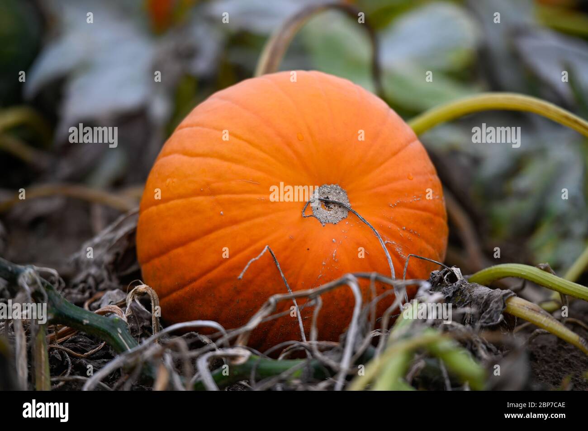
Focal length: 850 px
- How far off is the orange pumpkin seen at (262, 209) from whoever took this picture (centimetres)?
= 66.1
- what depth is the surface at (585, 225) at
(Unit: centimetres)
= 97.6
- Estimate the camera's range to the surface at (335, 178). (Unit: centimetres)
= 67.7
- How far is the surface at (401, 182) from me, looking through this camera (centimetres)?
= 69.2
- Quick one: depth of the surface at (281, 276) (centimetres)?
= 64.7
